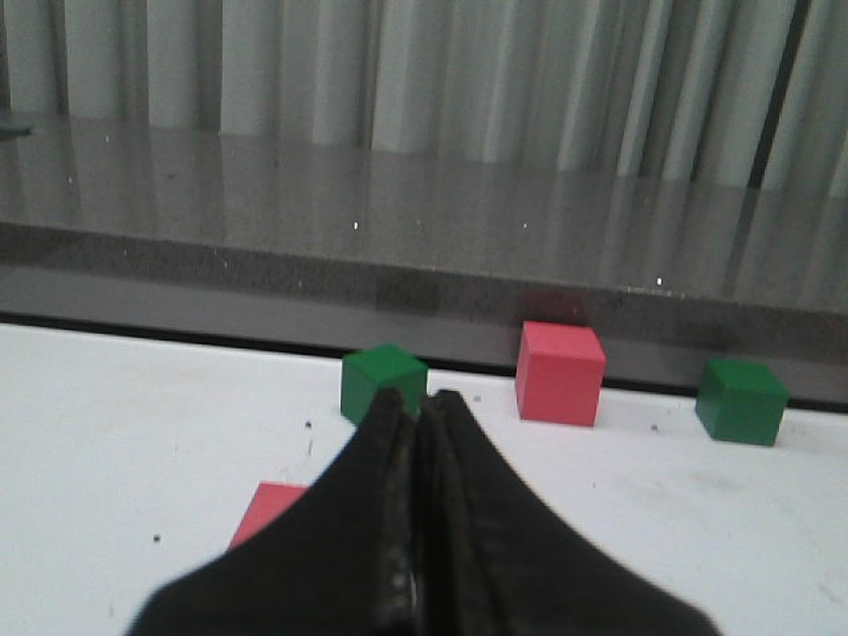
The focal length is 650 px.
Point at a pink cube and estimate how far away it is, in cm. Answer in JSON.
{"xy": [561, 358], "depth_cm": 50.6}
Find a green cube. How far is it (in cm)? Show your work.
Pixel: (740, 404)
Edge pixels: (735, 441), (748, 361)
Apparent size = sqrt((748 - 735)**2 + (441 - 361)**2) = 81 px
Actual size ~ 6.8 cm
Depth = focal length * actual size / apparent size = 650 * 6.8 / 81 = 54.6 cm
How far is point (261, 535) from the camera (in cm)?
7.0
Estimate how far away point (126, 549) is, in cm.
36.3
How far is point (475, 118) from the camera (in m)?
1.16
